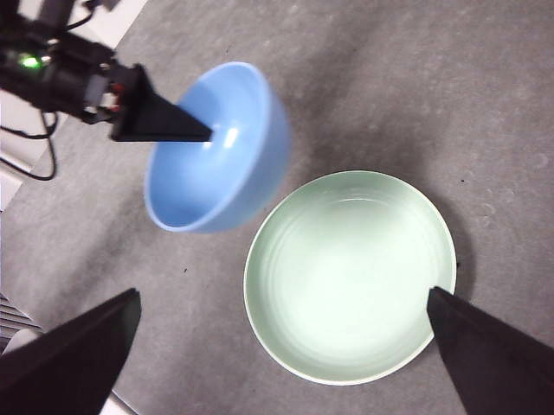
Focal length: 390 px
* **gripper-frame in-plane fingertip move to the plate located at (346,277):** 59 mm right / 123 mm down
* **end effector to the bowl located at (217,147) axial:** 267 mm
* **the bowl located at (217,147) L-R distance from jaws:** 64 mm left
